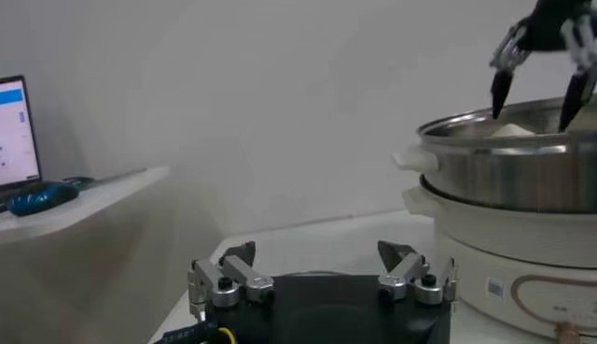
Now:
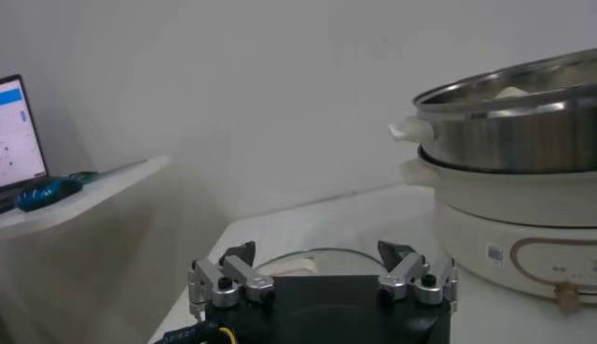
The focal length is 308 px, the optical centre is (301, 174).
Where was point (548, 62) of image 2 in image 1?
[548, 103]
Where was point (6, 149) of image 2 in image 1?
[0, 149]
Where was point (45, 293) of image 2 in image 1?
[23, 300]
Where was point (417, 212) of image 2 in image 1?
[414, 240]
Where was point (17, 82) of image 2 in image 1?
[19, 83]
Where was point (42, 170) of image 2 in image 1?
[35, 173]
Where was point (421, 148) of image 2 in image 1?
[423, 177]
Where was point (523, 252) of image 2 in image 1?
[524, 289]
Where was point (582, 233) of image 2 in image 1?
[583, 274]
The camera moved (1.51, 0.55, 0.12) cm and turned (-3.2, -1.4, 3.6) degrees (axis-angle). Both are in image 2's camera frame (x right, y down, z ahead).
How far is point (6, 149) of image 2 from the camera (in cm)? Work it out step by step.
In image 1: (0, 149)
Lens distortion: small
Corrected for the turn = (0, 149) rotated by (3.2, 1.4, -3.6) degrees = (12, 151)
Disparity in x = 12 − 6 = 6 px, too small to triangulate
Depth by eye ≈ 69.0 cm
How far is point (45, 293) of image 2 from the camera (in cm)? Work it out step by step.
In image 1: (23, 300)
Lens distortion: small
Corrected for the turn = (23, 300) rotated by (3.2, 1.4, -3.6) degrees = (50, 294)
Disparity in x = 50 − 45 = 5 px, too small to triangulate
Depth by eye ≈ 90.8 cm
